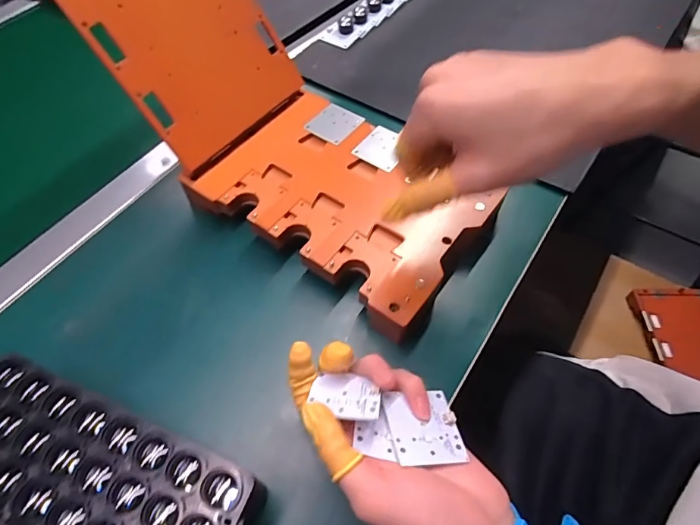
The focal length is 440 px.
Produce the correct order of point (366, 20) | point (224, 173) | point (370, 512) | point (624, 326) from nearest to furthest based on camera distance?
1. point (370, 512)
2. point (224, 173)
3. point (366, 20)
4. point (624, 326)

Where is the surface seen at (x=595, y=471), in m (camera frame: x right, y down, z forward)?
(0.225, 0.193, 0.419)

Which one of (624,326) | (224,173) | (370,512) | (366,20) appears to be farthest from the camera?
(624,326)

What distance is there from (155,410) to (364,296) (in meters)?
0.186

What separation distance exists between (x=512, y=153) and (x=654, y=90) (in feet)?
0.230

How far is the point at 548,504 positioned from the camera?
39.9 cm

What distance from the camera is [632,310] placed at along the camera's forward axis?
0.903 meters

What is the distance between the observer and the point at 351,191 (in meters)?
0.393

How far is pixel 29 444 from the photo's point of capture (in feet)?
0.815

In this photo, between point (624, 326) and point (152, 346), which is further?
point (624, 326)

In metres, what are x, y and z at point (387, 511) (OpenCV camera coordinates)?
(0.018, 0.124, 0.220)

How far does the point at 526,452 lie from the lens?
425 mm

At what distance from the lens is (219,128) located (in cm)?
40.3

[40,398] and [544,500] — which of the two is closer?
[40,398]

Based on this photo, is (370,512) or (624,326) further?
(624,326)

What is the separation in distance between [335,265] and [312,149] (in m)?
0.137

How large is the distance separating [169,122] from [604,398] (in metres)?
0.506

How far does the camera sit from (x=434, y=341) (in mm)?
385

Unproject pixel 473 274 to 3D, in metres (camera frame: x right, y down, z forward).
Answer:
(0.109, 0.010, 0.398)

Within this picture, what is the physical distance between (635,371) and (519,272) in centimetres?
23.9

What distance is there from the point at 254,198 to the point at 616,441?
0.414 meters

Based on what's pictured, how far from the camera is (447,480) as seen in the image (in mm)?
247

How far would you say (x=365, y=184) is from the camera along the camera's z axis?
15.67 inches
